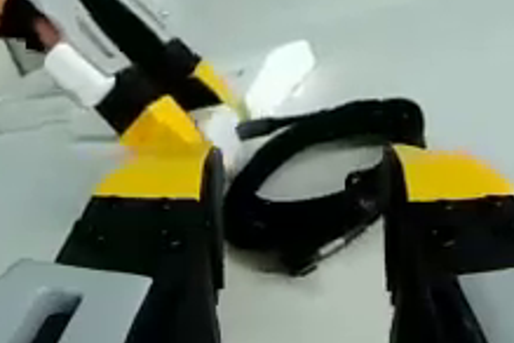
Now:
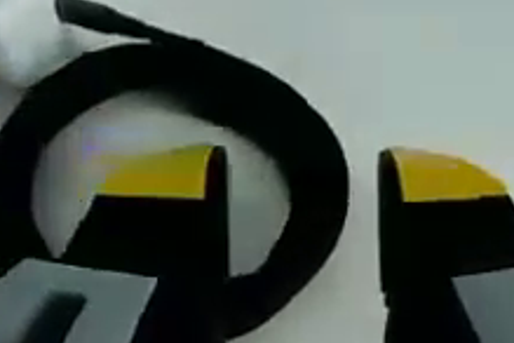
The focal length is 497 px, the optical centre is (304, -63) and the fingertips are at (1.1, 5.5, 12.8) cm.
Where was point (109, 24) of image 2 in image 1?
[270, 128]
